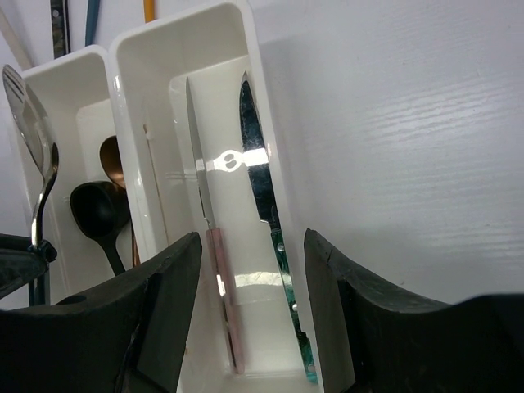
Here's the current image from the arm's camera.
Q: How far is it from the fingertips to the teal-handled knife at (x=254, y=143) in millimetres?
A: 111mm
Q: left or right of the jaws: the copper spoon at (x=110, y=153)
A: Left
Q: Please report the left/right offset of the black spoon at (x=99, y=202) from the gripper. In millimetres, please.
A: 127mm left
Q: Distance of the copper spoon at (x=110, y=153) from the lens in millimetres?
A: 257mm
Q: From the fingertips, how far forward (along the gripper axis) is the black spoon at (x=99, y=202) in millimetres?
A: 84mm
